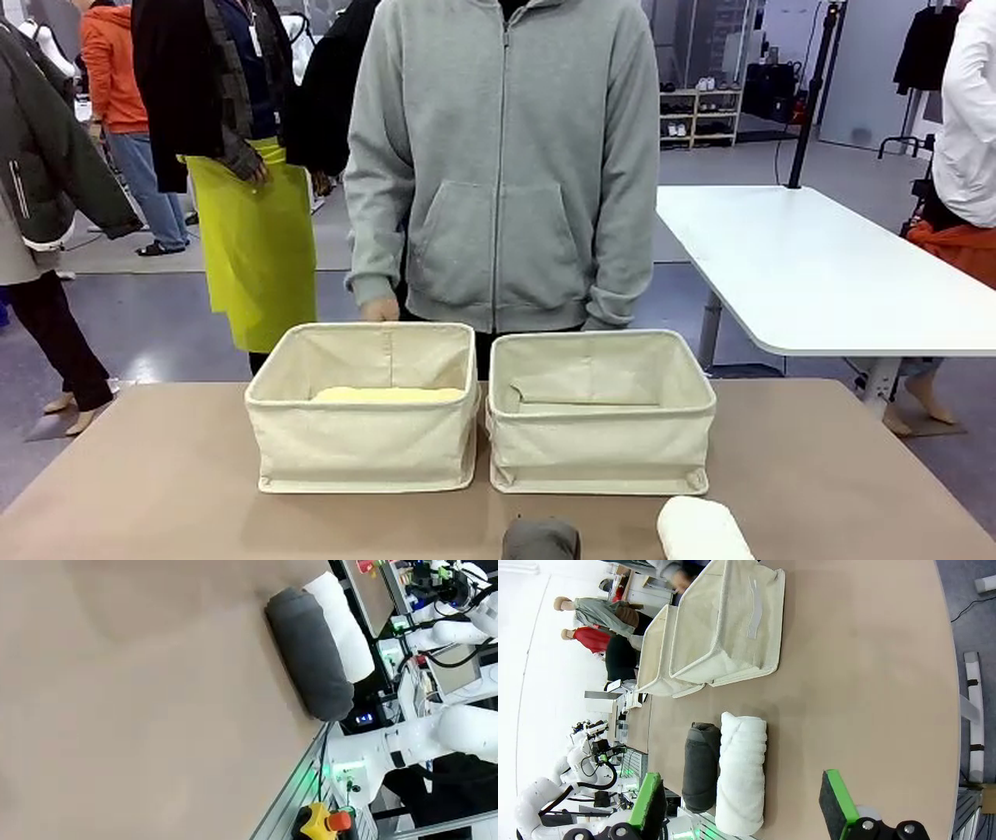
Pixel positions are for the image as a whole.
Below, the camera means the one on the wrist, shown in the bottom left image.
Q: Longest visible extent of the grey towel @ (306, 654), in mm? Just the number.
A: 210
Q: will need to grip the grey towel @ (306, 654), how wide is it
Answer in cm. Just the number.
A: 8.2
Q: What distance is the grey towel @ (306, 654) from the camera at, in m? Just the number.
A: 0.590
